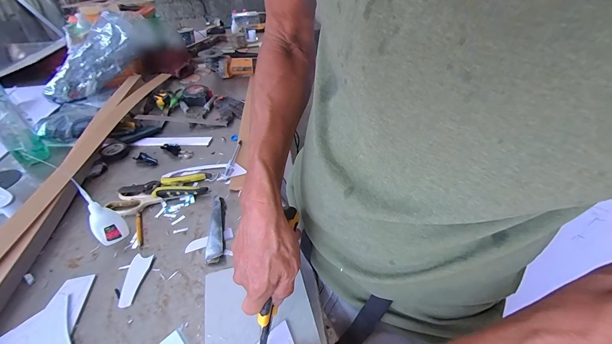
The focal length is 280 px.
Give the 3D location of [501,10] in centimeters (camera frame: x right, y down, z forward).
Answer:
(8.7, -7.2, 12.2)

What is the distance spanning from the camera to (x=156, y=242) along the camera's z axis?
46.7cm

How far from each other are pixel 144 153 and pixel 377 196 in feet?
2.094

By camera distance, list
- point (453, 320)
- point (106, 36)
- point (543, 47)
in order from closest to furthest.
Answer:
point (543, 47) → point (453, 320) → point (106, 36)

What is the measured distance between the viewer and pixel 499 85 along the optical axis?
139mm

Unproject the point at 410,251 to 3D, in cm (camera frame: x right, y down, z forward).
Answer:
(8.8, 6.7, 23.4)

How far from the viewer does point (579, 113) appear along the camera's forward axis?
0.130 m

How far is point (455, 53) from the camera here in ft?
0.468

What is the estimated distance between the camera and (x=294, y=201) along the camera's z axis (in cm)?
39.2

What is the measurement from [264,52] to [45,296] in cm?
46.7

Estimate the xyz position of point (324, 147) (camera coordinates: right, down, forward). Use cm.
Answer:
(1.8, -2.4, 27.0)

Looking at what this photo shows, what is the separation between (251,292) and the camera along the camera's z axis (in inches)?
11.71

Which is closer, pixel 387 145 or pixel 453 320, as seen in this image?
pixel 387 145

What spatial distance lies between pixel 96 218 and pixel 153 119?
0.425 metres

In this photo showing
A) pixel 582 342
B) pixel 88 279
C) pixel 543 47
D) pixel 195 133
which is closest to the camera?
pixel 543 47

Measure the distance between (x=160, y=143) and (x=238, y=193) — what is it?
296 mm

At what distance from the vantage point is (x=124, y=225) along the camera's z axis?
0.470 metres

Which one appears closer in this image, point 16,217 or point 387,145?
point 387,145

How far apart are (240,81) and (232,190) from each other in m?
0.604

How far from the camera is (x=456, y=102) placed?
155 mm

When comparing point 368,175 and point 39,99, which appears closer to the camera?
point 368,175

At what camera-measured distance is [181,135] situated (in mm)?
740

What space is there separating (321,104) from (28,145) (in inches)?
28.69
